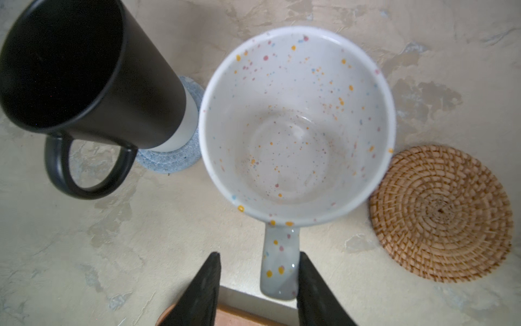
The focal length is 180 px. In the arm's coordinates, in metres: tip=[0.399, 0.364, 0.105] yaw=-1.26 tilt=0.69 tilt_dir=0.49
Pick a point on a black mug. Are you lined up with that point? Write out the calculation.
Black mug: pixel (105, 104)
Spot straight below the gripper: (269, 235)
Offset right in the image ≈ -0.077 m
Offset up in the image ≈ 0.078 m
Image right, in the arm's axes = (cos(yaw), sin(yaw)) = (cos(-1.26), sin(-1.26)) = (0.306, -0.952)
Image up, in the arm's axes = (-sin(yaw), cos(yaw)) = (0.952, 0.306)
Move = offset right × image right + offset up × image up = -0.077 × (0.306, -0.952) + 0.078 × (0.952, 0.306) = (0.051, 0.097) m
New position = tip + move = (0.399, 0.364) + (0.051, 0.097) = (0.450, 0.461) m
Distance to move = √(0.051² + 0.097²) = 0.110 m
Lined up (within 0.02 m)? 0.110 ≥ 0.02, so no
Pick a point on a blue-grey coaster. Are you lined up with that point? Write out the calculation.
Blue-grey coaster: pixel (163, 162)
Spot straight below the gripper: (269, 235)
Offset right in the image ≈ -0.111 m
Offset up in the image ≈ 0.069 m
Image right, in the arm's axes = (cos(yaw), sin(yaw)) = (cos(-1.26), sin(-1.26)) = (0.306, -0.952)
Image up, in the arm's axes = (-sin(yaw), cos(yaw)) = (0.952, 0.306)
Move = offset right × image right + offset up × image up = -0.111 × (0.306, -0.952) + 0.069 × (0.952, 0.306) = (0.032, 0.127) m
New position = tip + move = (0.399, 0.364) + (0.032, 0.127) = (0.431, 0.491) m
Distance to move = √(0.032² + 0.127²) = 0.131 m
Lined up (within 0.02 m)? 0.131 ≥ 0.02, so no
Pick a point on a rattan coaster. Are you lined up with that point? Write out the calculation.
Rattan coaster: pixel (442, 213)
Spot straight below the gripper: (269, 235)
Offset right in the image ≈ 0.149 m
Offset up in the image ≈ 0.019 m
Image right, in the arm's axes = (cos(yaw), sin(yaw)) = (cos(-1.26), sin(-1.26)) = (0.306, -0.952)
Image up, in the arm's axes = (-sin(yaw), cos(yaw)) = (0.952, 0.306)
Move = offset right × image right + offset up × image up = 0.149 × (0.306, -0.952) + 0.019 × (0.952, 0.306) = (0.064, -0.136) m
New position = tip + move = (0.399, 0.364) + (0.064, -0.136) = (0.463, 0.228) m
Distance to move = √(0.064² + (-0.136)²) = 0.150 m
Lined up (within 0.02 m)? 0.150 ≥ 0.02, so no
